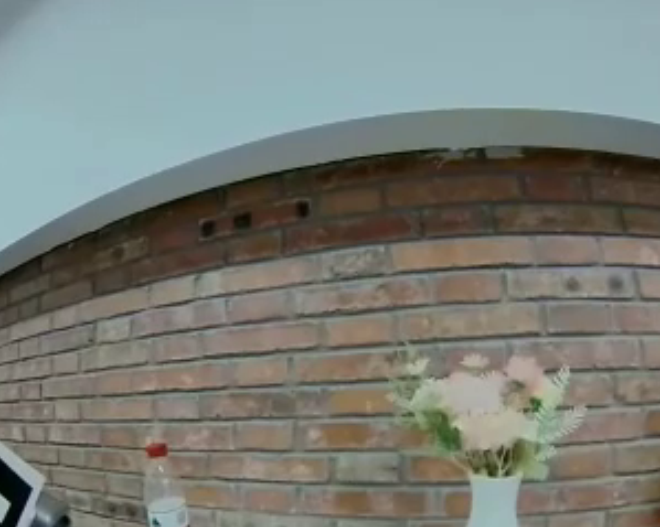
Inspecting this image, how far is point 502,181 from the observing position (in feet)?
1.81

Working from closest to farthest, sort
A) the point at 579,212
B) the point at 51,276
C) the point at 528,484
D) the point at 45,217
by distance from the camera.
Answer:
the point at 528,484
the point at 579,212
the point at 45,217
the point at 51,276

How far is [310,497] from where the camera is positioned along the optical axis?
45.2cm

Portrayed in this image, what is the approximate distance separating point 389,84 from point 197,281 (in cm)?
45.7

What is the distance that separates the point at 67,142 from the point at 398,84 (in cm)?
66.4

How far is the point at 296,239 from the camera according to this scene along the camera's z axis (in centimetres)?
59.7

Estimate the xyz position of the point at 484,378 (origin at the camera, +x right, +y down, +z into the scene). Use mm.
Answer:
(168, 114, 324)

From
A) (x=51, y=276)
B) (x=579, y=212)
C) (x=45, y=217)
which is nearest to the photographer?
(x=579, y=212)

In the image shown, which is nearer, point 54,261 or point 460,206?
point 460,206

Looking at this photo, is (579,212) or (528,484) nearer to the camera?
(528,484)

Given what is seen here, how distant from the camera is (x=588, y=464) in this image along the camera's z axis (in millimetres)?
379

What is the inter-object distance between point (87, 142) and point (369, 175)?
0.56 m

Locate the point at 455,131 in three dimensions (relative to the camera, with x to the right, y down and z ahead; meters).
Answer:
(0.182, -0.204, 0.501)

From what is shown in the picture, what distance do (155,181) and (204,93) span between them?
17.0 cm

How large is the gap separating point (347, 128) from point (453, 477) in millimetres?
544

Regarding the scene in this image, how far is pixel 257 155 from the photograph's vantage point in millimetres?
544

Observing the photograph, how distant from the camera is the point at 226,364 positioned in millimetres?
556

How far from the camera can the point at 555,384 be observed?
292 millimetres

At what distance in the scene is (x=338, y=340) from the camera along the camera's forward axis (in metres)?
0.53

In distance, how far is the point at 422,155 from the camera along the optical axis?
23.35 inches

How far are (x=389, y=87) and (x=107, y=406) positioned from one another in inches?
31.04

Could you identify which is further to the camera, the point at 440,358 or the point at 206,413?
the point at 206,413

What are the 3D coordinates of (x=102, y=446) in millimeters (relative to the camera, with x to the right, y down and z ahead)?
(-511, 365, 566)
